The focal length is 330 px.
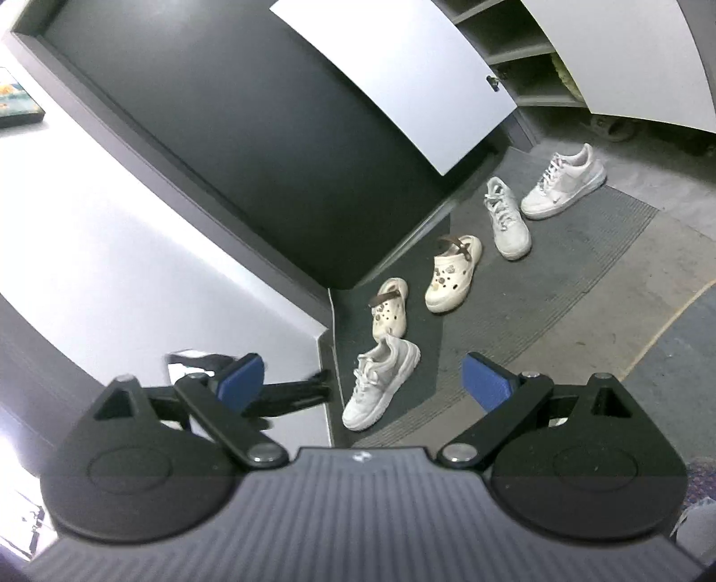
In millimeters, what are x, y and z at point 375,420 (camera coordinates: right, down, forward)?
(28, 339, 770)

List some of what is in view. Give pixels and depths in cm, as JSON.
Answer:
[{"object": "grey mat", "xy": [559, 268], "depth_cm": 63.5}]

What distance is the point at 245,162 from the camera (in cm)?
106.2

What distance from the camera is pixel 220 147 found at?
1023 mm

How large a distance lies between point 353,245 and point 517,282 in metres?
0.685

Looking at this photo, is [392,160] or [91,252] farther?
[392,160]

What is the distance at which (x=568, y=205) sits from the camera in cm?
66.9

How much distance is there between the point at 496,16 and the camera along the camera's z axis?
701 mm

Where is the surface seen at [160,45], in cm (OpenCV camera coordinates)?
(-73.1, -84.8, 79.5)

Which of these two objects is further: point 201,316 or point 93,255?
point 201,316

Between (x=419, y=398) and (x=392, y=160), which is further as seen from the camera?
(x=392, y=160)

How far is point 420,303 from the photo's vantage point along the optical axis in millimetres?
950

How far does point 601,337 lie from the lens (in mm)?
473

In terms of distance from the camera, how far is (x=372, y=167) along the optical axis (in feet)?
3.673

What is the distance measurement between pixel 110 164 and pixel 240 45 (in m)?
0.592

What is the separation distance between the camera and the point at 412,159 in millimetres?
1118

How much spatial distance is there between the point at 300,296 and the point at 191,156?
65.3 cm

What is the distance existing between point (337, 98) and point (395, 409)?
965mm
